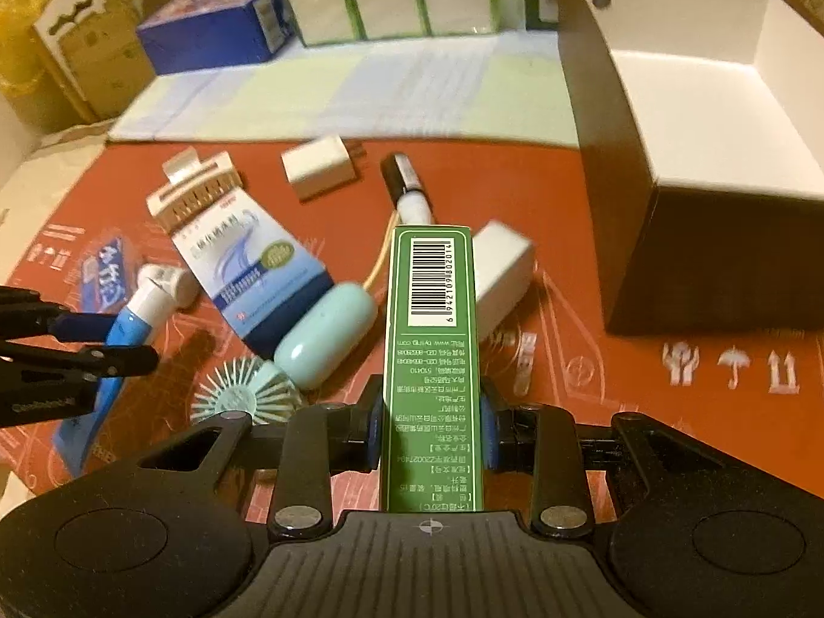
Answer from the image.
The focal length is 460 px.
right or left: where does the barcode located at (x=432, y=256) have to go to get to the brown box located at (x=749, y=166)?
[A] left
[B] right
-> B
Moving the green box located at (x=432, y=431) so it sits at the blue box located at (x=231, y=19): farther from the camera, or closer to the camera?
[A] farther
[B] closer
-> A
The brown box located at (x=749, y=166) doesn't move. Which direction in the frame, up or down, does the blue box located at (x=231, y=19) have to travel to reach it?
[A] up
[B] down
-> B
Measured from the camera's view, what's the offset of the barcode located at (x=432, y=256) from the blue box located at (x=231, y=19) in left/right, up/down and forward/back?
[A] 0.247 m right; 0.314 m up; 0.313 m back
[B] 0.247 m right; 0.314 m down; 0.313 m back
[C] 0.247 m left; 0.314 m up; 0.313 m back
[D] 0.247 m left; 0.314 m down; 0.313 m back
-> B
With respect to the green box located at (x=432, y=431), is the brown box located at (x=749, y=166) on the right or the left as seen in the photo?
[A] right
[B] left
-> A
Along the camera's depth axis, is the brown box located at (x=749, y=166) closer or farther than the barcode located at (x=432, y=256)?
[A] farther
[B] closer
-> A
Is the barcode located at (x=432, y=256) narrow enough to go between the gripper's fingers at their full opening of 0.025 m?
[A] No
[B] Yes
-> B
